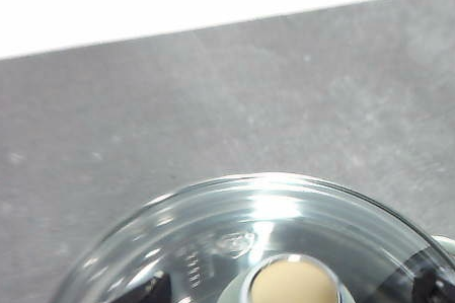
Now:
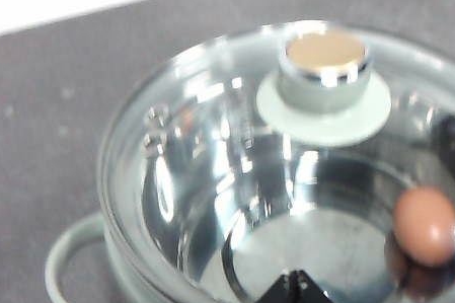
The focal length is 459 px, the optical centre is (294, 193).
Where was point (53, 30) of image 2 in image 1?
[10, 71]
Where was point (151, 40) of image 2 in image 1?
[118, 95]
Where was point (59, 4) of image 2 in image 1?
[19, 44]
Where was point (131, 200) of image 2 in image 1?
out of view
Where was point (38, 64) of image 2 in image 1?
out of view
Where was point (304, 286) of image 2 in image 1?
on the gripper
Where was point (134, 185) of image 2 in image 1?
out of view
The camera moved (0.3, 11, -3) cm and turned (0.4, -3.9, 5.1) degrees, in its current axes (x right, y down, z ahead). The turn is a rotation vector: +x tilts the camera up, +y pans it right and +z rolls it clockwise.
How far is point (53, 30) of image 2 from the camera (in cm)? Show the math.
Same point in image 1: (10, 71)
Lens distortion: small
Corrected for the turn = (10, 71) rotated by (-0.4, 3.9, -5.1) degrees = (43, 102)
Disparity in y = 102 - 30 = 72 px
Pixels from centre = 102 - 193 = -91 px
Depth = (focal length * move down - pixels from centre * move ahead) / disparity = (459 * 11 - (-91) * (-3)) / 72 = (5049 - 273) / 72 = 4776 / 72 = 66.3 cm
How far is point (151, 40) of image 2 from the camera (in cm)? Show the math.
Same point in image 1: (118, 95)
Lens distortion: small
Corrected for the turn = (118, 95) rotated by (-0.4, 3.9, -5.1) degrees = (146, 115)
Disparity in y = 115 - 40 = 75 px
Pixels from centre = 115 - 193 = -78 px
Depth = (focal length * move down - pixels from centre * move ahead) / disparity = (459 * 11 - (-78) * (-3)) / 75 = (5049 - 234) / 75 = 4815 / 75 = 64.2 cm
